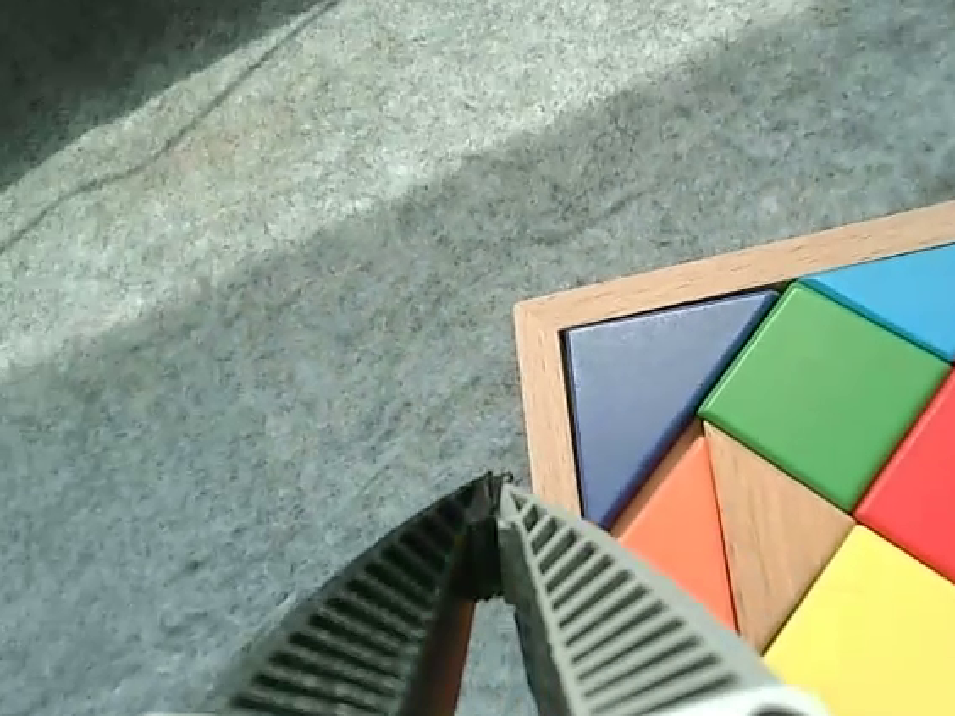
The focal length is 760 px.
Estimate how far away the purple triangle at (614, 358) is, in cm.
17.5
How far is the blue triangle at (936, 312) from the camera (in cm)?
16.1
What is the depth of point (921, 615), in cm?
13.7
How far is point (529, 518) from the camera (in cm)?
11.5
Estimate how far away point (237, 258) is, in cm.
22.2
